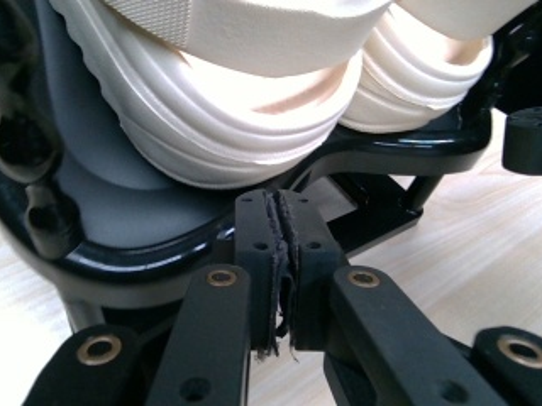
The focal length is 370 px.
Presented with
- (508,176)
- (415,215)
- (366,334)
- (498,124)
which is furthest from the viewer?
(498,124)

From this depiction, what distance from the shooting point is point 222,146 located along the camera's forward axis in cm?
12.3

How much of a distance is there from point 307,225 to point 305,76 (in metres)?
0.061

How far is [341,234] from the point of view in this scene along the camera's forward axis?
27.5 centimetres

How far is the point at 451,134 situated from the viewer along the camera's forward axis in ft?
0.687

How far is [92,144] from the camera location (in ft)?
0.431

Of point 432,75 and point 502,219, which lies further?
point 502,219

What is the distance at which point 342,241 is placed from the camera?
27.1cm

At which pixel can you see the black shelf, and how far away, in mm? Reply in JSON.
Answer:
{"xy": [161, 252], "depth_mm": 126}

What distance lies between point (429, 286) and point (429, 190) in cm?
7.2

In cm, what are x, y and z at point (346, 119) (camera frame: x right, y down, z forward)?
(3.5, -3.9, 17.6)

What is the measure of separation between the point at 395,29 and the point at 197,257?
0.113 metres

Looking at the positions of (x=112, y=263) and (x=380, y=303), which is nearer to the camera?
(x=380, y=303)

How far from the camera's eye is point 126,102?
0.118 m

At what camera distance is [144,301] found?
5.00 inches

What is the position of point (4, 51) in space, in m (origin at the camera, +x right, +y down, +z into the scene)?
(-0.054, -0.031, 0.069)

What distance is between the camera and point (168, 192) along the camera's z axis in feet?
0.458

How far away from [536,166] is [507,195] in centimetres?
22.5
